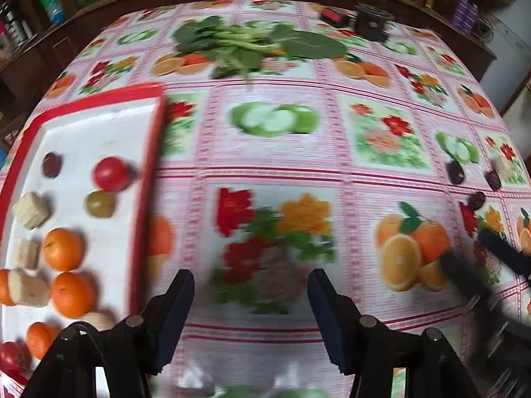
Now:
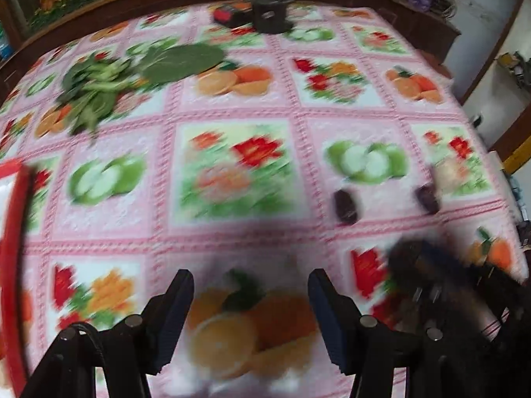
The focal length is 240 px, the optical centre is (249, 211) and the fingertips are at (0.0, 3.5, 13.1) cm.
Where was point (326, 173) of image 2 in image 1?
[438, 150]
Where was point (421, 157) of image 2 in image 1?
[485, 153]
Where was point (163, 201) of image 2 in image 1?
[344, 145]
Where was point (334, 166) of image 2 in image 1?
[441, 147]
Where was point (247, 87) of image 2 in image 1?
[374, 78]
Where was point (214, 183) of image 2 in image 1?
[377, 140]
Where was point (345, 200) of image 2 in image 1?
[457, 169]
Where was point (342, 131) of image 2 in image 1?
[439, 125]
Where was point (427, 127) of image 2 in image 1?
[487, 133]
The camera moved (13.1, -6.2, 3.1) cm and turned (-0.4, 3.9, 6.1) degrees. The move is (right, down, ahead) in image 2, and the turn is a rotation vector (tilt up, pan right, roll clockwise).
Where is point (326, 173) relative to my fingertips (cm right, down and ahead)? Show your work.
Match in image 1: (438, 150)
Lens distortion: too large to triangulate
Depth ≈ 18.8 cm
Right of the camera ≈ 6.3 cm
Down from the camera ≈ -3.1 cm
Offset = (right, down, depth) − fingertips = (6.3, -3.1, 18.8) − (0.0, 3.5, 13.1) = (6.3, -6.6, 5.7) cm
Between the fingers? no
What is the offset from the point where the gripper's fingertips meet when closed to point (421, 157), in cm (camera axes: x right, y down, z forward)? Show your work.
Match in image 1: (485, 153)
Lens distortion: too large to triangulate
Depth ≈ 19.4 cm
Right of the camera ≈ 17.5 cm
Down from the camera ≈ -5.5 cm
Offset = (right, down, depth) − fingertips = (17.5, -5.5, 19.4) − (0.0, 3.5, 13.1) = (17.5, -9.0, 6.3) cm
Between the fingers? no
